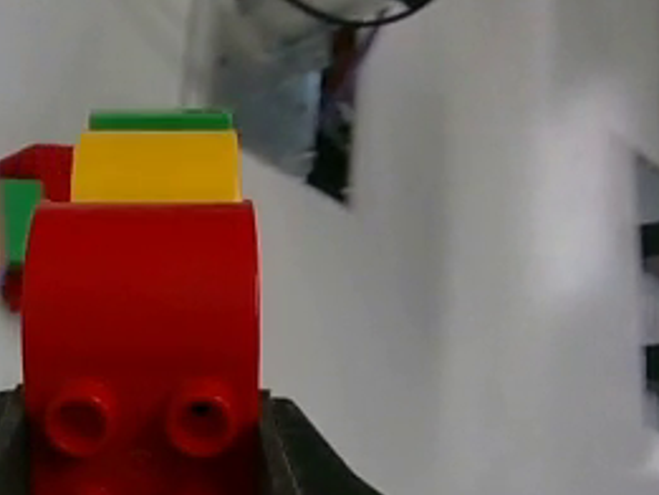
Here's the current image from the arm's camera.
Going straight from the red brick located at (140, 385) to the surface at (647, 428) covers 75.5 cm.
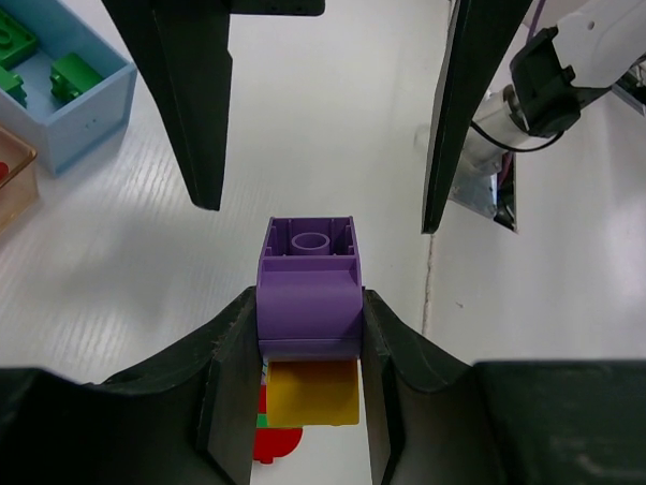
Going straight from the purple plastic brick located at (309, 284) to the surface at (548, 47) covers 39.5 cm.
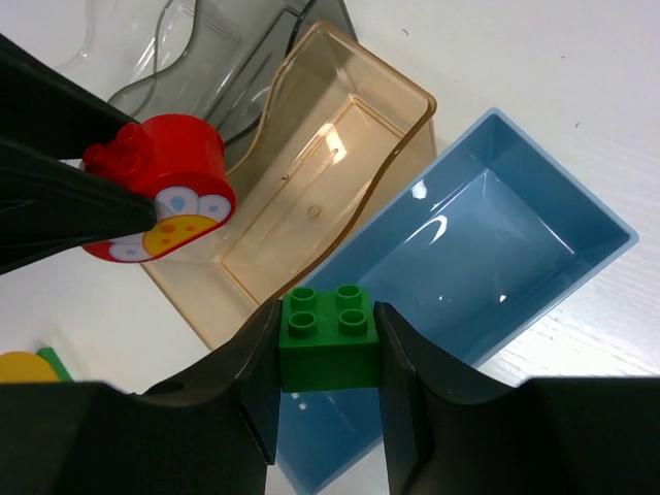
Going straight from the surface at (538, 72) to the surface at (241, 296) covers 22.5 cm.
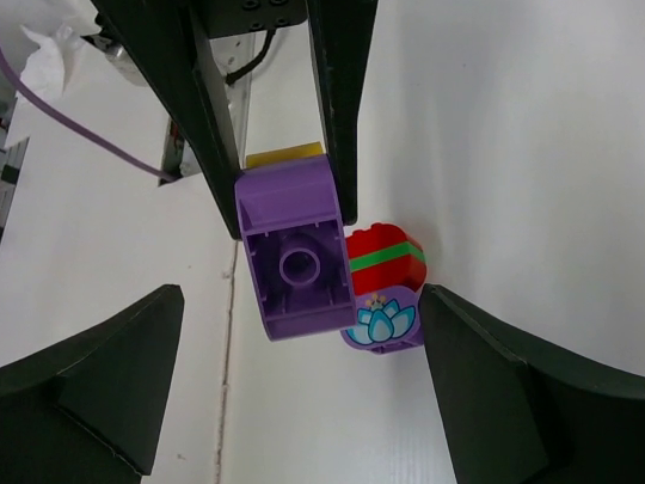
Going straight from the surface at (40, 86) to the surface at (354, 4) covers 90.0 cm.
